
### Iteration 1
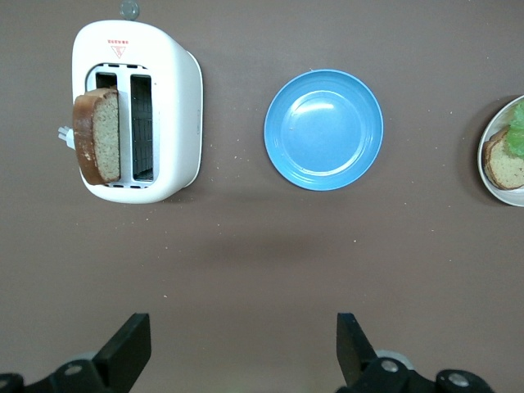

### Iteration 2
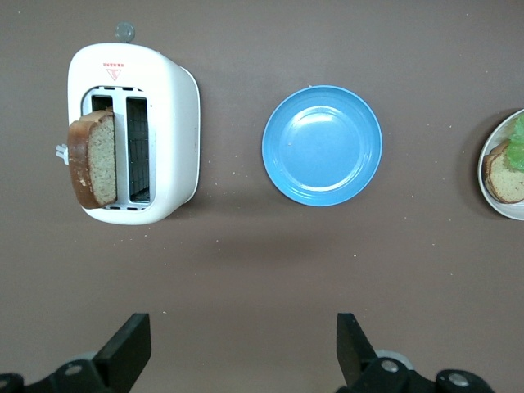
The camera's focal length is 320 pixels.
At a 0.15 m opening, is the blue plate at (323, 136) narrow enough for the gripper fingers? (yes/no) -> no
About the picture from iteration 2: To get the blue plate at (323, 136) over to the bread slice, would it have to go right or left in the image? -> left
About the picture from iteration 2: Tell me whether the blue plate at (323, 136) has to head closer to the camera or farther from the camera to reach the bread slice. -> closer
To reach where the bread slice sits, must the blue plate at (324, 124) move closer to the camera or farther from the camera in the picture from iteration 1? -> closer
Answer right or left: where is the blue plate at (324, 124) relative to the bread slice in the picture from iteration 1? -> right
